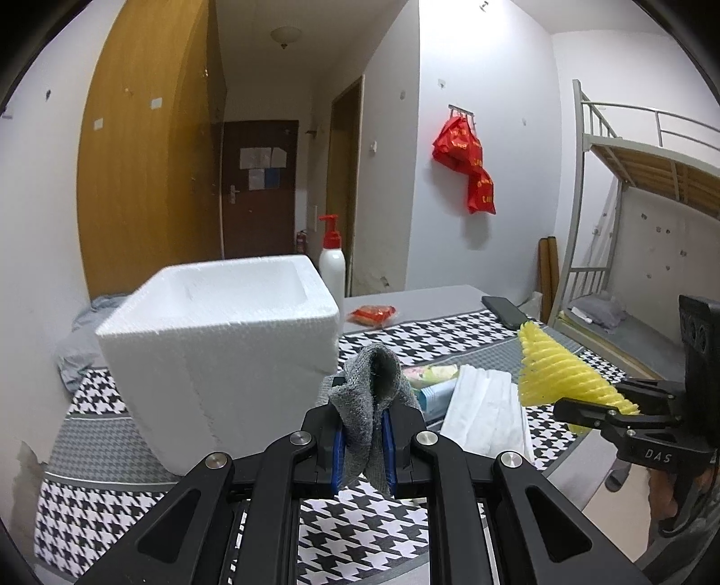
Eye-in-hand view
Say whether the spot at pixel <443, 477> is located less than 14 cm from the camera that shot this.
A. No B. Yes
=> B
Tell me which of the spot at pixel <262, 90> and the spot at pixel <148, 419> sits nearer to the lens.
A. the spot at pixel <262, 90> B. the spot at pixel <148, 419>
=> B
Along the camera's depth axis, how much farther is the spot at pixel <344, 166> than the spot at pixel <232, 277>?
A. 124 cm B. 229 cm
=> B
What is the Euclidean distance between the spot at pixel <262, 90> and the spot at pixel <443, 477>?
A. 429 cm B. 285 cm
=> A
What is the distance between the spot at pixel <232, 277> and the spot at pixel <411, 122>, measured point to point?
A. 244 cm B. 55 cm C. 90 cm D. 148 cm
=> D
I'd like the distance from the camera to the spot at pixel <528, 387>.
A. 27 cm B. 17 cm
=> B
